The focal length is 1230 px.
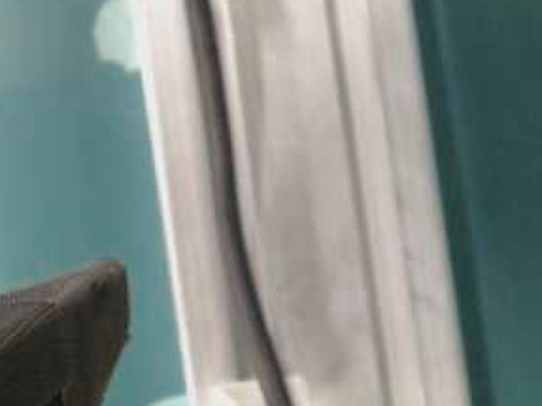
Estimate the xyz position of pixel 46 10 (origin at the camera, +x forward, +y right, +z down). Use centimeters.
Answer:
(29.3, -5.2, -4.5)

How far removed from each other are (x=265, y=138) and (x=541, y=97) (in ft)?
0.226

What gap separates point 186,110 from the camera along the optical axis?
28.2cm

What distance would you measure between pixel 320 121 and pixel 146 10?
4.7 centimetres

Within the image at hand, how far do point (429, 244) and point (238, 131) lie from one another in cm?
5.0

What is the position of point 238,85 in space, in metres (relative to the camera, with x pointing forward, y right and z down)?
(0.279, -0.007, -0.026)

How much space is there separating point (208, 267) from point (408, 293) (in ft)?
0.149

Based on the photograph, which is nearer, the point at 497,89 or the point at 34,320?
the point at 34,320

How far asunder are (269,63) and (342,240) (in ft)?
0.144

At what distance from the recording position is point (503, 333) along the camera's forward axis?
28.8 cm

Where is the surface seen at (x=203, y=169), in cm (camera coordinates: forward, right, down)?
(28.0, -1.5, -0.8)

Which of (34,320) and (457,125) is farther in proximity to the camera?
(457,125)

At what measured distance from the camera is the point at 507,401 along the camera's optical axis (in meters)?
0.287

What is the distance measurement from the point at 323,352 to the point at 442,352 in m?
0.027

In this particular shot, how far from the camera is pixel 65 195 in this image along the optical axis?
0.289 m

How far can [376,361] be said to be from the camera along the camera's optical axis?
0.896 feet

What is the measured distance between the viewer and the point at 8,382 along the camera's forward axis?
0.375ft

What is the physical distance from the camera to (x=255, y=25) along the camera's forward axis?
0.924 feet

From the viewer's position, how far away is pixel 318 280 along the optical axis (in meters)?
0.275

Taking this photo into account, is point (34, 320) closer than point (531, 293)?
Yes

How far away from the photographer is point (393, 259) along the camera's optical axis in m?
0.275
